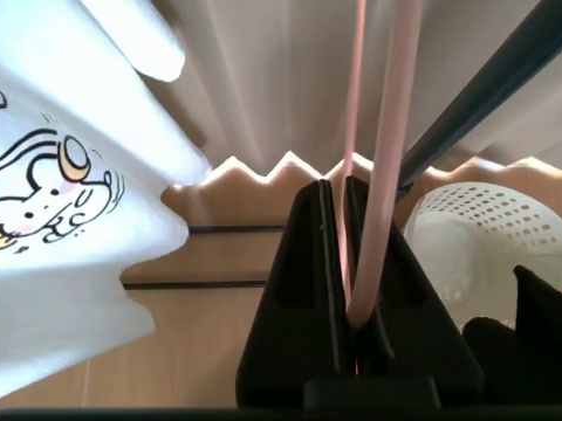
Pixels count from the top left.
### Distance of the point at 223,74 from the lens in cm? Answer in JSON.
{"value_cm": 60.2}

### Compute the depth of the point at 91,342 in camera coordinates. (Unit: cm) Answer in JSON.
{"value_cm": 62.0}

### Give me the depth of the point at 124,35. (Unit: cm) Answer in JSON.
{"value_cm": 42.2}

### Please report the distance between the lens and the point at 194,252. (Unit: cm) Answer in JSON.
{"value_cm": 119.2}

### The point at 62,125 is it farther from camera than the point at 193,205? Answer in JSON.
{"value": false}

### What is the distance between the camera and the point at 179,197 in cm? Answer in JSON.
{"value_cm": 123.1}

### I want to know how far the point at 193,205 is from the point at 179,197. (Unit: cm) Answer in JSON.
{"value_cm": 5.2}

